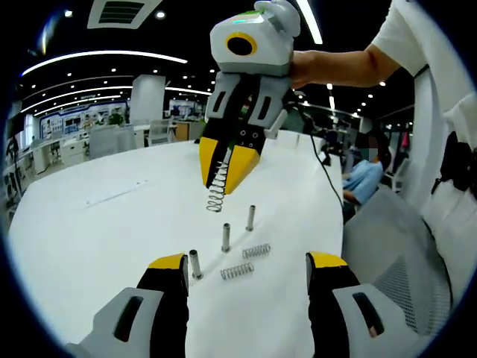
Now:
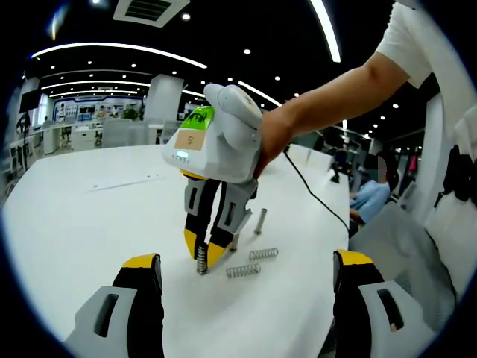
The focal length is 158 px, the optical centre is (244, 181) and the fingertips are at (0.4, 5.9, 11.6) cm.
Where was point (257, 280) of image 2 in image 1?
[252, 278]
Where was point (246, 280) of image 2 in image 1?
[241, 279]
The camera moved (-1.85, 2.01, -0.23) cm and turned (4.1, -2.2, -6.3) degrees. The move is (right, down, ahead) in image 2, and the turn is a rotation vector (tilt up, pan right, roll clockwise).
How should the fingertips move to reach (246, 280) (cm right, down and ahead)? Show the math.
Same point in image 1: (241, 279)
Lens distortion: too large to triangulate
Depth ≈ 20.9 cm
Right of the camera ≈ 0.3 cm
Down from the camera ≈ 15.1 cm
Offset = (right, down, depth) - fingertips = (0.3, 15.1, 20.9) - (0.4, 5.9, 11.6) = (-0.1, 9.2, 9.3) cm
If I closed now, would that point be between the fingertips? no
